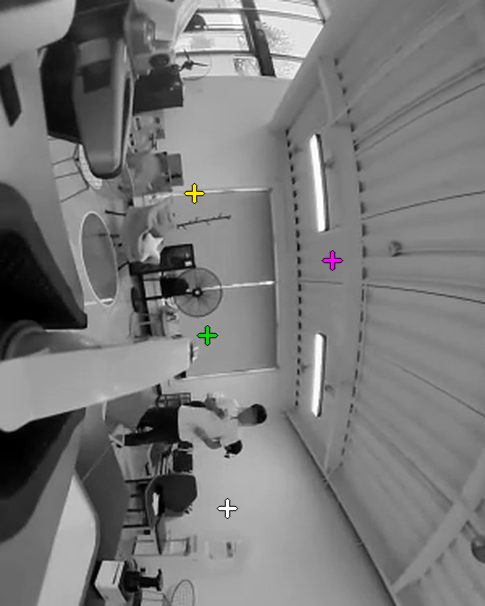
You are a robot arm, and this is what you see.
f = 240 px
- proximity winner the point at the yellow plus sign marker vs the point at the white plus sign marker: point at the white plus sign marker
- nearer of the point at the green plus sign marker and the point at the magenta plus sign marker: point at the magenta plus sign marker
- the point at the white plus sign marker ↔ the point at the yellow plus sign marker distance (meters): 5.24
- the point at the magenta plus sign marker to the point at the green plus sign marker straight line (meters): 2.56
